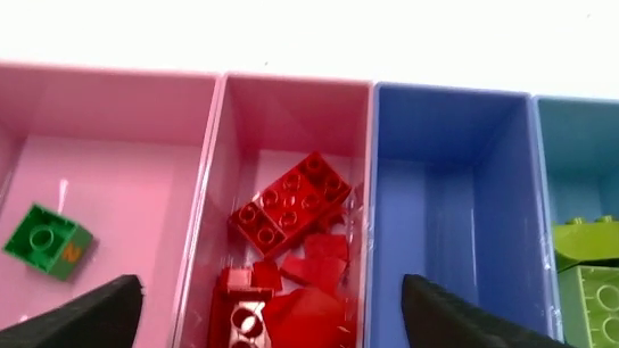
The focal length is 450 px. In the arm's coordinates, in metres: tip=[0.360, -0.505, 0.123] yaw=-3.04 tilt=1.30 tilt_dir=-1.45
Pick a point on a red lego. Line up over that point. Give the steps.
Red lego: at (280, 215)
Going straight down, the gripper lands at: (280, 327)
Error right in the picture ≈ -0.001 m
Error up in the picture ≈ 0.062 m
Picture right, in the arm's axes = (cos(yaw), sin(yaw)) = (cos(-3.04), sin(-3.04)) = (-0.995, -0.101)
Picture up, in the arm's axes = (-sin(yaw), cos(yaw)) = (0.101, -0.995)
Move = error right × picture right + error up × picture up = -0.001 × (-0.995, -0.101) + 0.062 × (0.101, -0.995) = (0.007, -0.062) m
Target = tip + move = (0.360, -0.505) + (0.007, -0.062) = (0.367, -0.567) m
Distance to move = √(0.007² + (-0.062)²) = 0.062 m
Lined up before moving (within 0.02 m)? 0.062 ≥ 0.02, so no
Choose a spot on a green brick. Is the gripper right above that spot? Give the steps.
Green brick: at (48, 241)
Going straight down, the gripper lands at: (280, 327)
Error right in the picture ≈ -0.131 m
Error up in the picture ≈ 0.052 m
Picture right, in the arm's axes = (cos(yaw), sin(yaw)) = (cos(-3.04), sin(-3.04)) = (-0.995, -0.101)
Picture up, in the arm's axes = (-sin(yaw), cos(yaw)) = (0.101, -0.995)
Move = error right × picture right + error up × picture up = -0.131 × (-0.995, -0.101) + 0.052 × (0.101, -0.995) = (0.136, -0.039) m
Target = tip + move = (0.360, -0.505) + (0.136, -0.039) = (0.496, -0.544) m
Distance to move = √(0.136² + (-0.039)²) = 0.141 m
Lined up (within 0.02 m)? 0.141 ≥ 0.02, so no
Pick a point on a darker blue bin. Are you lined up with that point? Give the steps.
Darker blue bin: at (457, 201)
Going straight down, the gripper lands at: (280, 327)
Error right in the picture ≈ 0.105 m
Error up in the picture ≈ 0.080 m
Picture right, in the arm's axes = (cos(yaw), sin(yaw)) = (cos(-3.04), sin(-3.04)) = (-0.995, -0.101)
Picture up, in the arm's axes = (-sin(yaw), cos(yaw)) = (0.101, -0.995)
Move = error right × picture right + error up × picture up = 0.105 × (-0.995, -0.101) + 0.080 × (0.101, -0.995) = (-0.096, -0.090) m
Target = tip + move = (0.360, -0.505) + (-0.096, -0.090) = (0.264, -0.595) m
Distance to move = √((-0.096)² + (-0.090)²) = 0.132 m
Lined up (within 0.02 m)? 0.132 ≥ 0.02, so no
